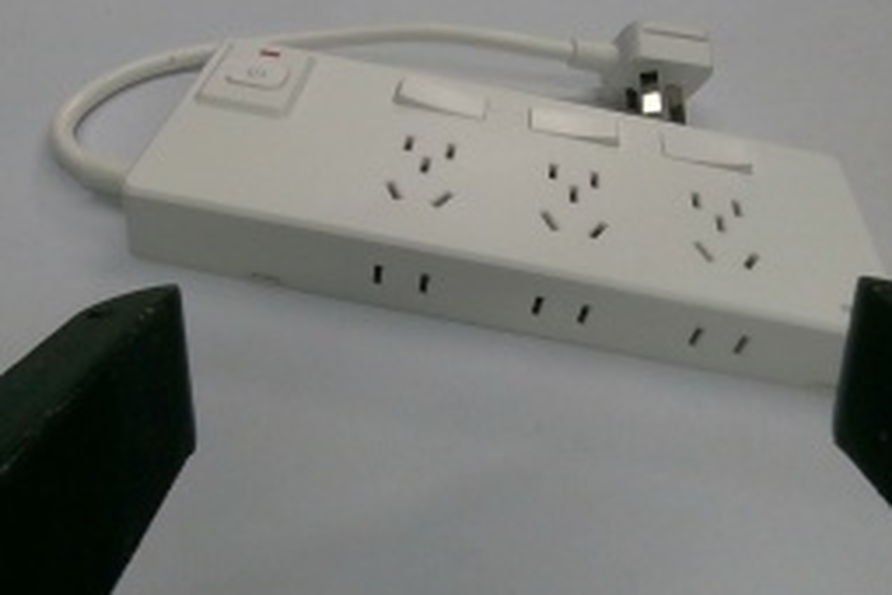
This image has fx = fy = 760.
(1) What is the position of the plug expressed in the camera frame? Axes: x forward, y left, z up. Answer in cm.
Solution: (28.1, -8.1, 7.9)
(2) Write the position of the white power strip relative to the camera as x, y, z, in cm, using the axes x forward, y left, z up.
Solution: (21.1, -1.8, 1.6)
